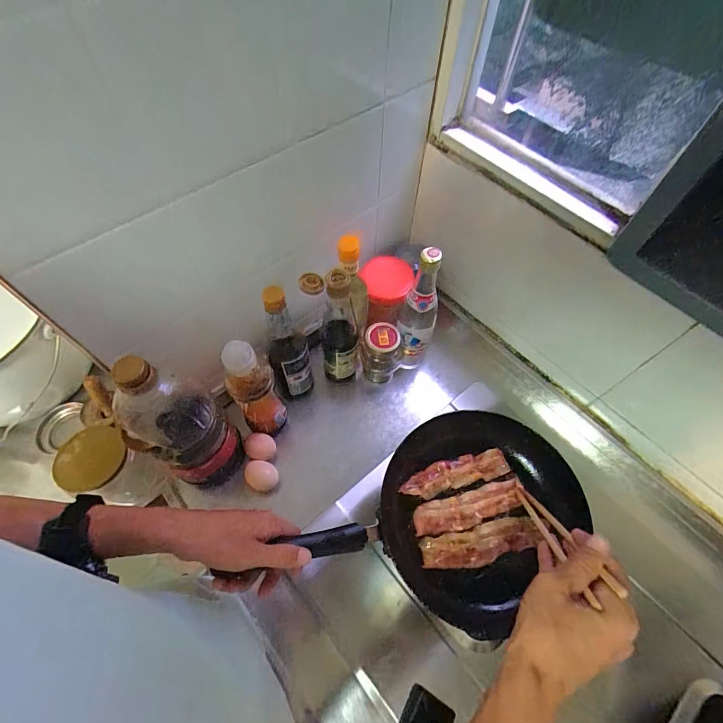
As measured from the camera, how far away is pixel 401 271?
714 millimetres

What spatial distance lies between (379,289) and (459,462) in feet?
1.208

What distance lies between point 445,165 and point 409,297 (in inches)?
8.61

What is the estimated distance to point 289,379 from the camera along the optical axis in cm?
61.4

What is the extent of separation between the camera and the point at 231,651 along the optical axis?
379mm

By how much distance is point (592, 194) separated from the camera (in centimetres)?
47.7

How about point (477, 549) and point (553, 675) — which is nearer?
point (553, 675)

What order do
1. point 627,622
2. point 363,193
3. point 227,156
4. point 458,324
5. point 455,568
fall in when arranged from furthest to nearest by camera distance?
1. point 458,324
2. point 363,193
3. point 455,568
4. point 227,156
5. point 627,622

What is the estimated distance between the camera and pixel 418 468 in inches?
21.41

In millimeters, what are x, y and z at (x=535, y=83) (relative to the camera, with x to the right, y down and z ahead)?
(283, -452, 616)

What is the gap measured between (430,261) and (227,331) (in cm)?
30.0

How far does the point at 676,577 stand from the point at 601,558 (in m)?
0.500

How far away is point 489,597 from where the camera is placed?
18.27 inches

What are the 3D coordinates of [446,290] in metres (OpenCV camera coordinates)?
(0.176, -0.147, 0.781)

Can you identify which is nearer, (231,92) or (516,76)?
(231,92)

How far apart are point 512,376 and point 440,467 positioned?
0.275m

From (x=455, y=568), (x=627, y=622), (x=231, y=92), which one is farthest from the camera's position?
(x=455, y=568)

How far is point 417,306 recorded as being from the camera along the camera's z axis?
59.5 centimetres

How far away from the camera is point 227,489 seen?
23.62 inches

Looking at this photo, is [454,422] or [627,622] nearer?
[627,622]

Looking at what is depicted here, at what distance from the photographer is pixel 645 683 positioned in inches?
24.12

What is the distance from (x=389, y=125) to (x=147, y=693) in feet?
2.418

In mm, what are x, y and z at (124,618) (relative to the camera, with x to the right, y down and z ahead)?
(-188, 204, 300)
